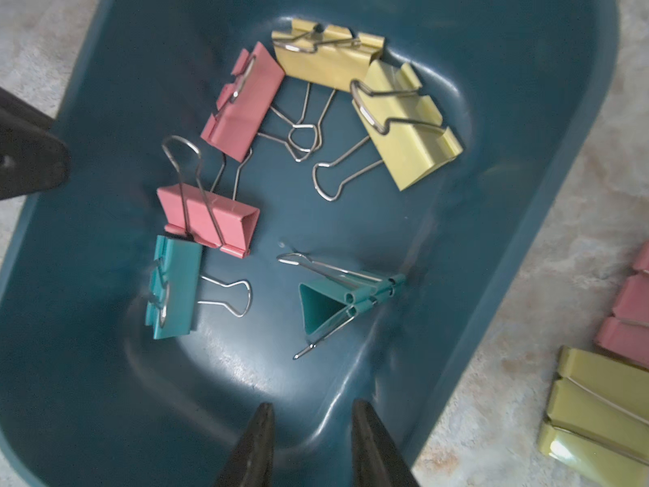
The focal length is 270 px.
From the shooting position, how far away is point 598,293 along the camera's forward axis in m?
0.139

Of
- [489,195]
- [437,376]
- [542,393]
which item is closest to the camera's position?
[437,376]

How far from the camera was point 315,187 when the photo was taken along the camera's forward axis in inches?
5.97

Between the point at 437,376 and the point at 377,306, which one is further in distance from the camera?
the point at 377,306

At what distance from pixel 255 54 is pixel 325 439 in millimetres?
192

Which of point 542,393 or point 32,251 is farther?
point 542,393

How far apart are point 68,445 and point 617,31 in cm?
23.6

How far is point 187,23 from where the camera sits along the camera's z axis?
0.410 feet

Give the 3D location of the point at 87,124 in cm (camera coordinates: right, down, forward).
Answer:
(-9.3, -4.3, 10.5)

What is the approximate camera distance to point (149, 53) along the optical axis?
0.382 feet

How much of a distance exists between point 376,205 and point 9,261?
158mm

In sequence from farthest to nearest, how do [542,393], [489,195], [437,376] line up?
[542,393]
[489,195]
[437,376]

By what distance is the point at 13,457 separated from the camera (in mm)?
97

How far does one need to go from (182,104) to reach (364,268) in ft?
0.399

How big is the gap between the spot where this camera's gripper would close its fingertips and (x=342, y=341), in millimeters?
57

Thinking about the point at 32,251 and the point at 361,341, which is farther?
the point at 361,341

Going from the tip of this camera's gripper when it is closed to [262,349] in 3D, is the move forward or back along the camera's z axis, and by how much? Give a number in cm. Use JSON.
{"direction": "forward", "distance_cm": 6.0}

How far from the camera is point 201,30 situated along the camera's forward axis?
0.133 meters

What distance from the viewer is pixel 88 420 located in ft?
0.391

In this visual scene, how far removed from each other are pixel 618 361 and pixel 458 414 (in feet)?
0.241

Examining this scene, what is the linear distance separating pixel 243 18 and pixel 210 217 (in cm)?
9.8

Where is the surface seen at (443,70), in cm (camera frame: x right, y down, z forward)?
(5.8, -7.9, 14.2)

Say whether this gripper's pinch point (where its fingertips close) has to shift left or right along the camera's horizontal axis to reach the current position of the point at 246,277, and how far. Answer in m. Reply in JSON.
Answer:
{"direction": "left", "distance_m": 0.042}

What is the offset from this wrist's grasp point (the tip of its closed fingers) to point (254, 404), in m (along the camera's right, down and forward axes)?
(-0.037, 0.031, 0.059)

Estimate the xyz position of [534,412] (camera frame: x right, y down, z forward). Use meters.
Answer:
(0.107, 0.081, 0.140)

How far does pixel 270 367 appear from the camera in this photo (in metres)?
0.151

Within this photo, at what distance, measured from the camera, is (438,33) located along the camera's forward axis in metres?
0.131
